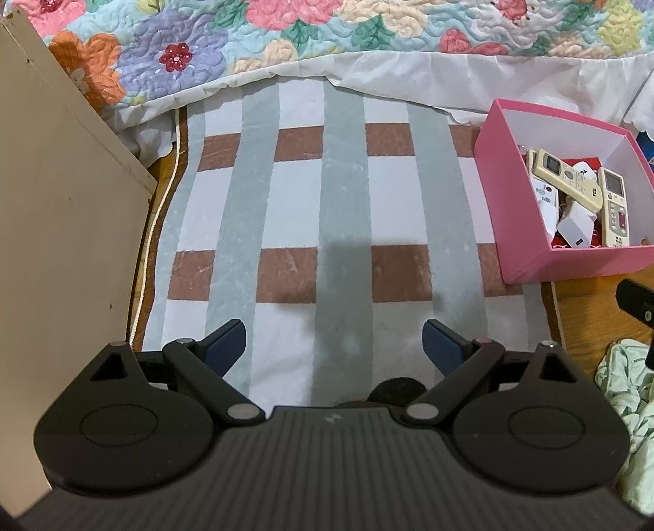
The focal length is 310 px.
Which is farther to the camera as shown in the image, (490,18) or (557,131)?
(557,131)

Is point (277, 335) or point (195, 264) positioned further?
point (195, 264)

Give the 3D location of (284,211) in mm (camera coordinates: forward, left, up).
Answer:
(392, 59, 53)

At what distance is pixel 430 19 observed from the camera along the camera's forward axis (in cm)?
30.7

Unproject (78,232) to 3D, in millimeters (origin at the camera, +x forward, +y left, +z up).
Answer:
(275, 301, 24)

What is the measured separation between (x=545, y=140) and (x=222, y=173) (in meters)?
0.485

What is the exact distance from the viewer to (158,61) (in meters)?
0.318

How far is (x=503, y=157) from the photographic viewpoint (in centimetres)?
29.9

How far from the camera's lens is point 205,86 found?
1.232ft

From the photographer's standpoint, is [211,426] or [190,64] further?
[190,64]

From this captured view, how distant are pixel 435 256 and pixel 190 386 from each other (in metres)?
0.322

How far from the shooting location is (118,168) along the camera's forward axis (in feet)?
1.141

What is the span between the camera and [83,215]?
284 millimetres

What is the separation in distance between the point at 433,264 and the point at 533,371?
285 mm

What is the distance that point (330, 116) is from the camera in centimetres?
44.5

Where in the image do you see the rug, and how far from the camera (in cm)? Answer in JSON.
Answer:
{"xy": [303, 212], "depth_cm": 38.8}

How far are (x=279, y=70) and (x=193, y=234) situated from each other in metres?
0.269

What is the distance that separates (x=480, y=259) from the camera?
34.0 centimetres
